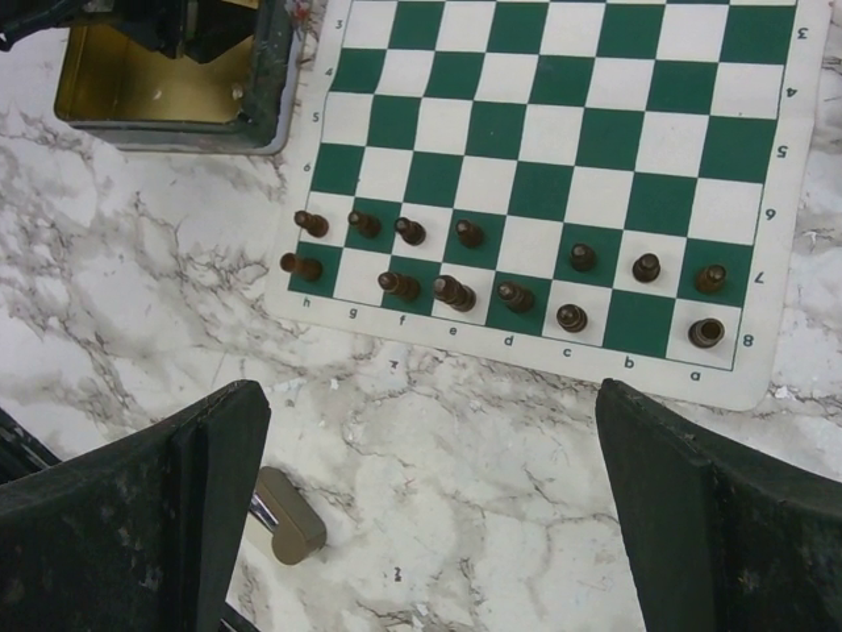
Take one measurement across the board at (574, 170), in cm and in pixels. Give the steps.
Actual span ≈ 34.1 cm
Edge pixels: (293, 124), (796, 207)
Span in the image = sqrt((796 - 293)^2 + (207 - 124)^2) = 510 px
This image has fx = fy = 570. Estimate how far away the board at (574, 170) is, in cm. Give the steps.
Depth = focal length * actual span / span in the image = 570 * 34.1 / 510 = 38.1 cm
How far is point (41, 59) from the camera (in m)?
0.512
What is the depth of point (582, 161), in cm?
36.2
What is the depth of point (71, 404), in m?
0.462
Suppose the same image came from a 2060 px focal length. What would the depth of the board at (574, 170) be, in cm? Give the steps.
Depth = focal length * actual span / span in the image = 2060 * 34.1 / 510 = 137.7 cm
